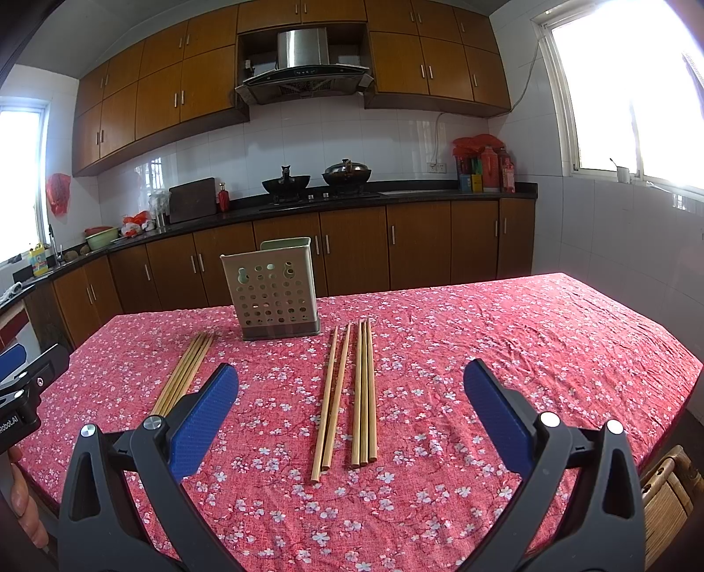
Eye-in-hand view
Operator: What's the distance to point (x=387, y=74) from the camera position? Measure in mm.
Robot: 1416
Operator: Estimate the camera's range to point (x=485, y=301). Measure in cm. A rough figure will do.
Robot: 49
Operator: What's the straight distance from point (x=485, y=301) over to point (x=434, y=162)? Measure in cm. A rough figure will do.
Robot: 191
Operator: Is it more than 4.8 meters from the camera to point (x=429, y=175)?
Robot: no
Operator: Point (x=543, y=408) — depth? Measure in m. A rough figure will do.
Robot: 0.22
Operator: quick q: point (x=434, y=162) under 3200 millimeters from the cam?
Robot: yes
